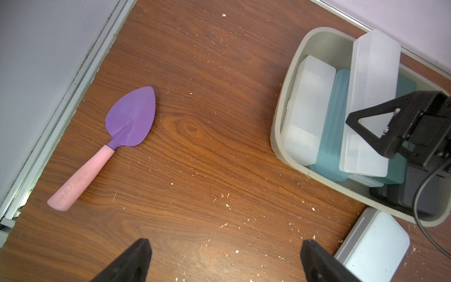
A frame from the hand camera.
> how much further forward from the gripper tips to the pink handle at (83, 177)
About 13.1 cm along the axis.
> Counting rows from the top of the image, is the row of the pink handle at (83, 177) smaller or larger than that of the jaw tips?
The row number is smaller for the pink handle at (83, 177).
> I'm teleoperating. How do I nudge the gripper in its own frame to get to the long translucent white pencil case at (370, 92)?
You'd move 20.6 cm right, 5.4 cm up and 17.1 cm forward.
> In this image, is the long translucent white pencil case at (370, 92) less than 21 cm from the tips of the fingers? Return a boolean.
False
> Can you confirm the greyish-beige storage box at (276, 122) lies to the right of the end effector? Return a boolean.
True
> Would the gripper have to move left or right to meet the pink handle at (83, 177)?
Confirmed: left.
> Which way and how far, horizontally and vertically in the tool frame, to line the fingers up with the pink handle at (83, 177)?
In the gripper's frame, pointing the fingers straight at the pink handle at (83, 177) calls for a shift of 21.3 cm left and 5.3 cm down.
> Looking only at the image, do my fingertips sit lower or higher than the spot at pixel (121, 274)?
The fingertips are higher in the image.
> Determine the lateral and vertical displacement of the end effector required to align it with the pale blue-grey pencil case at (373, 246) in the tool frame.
The in-plane displacement from the gripper axis to the pale blue-grey pencil case at (373, 246) amounts to 26.6 cm right and 18.6 cm down.
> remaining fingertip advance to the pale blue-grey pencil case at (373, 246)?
The pale blue-grey pencil case at (373, 246): 11.6 cm.
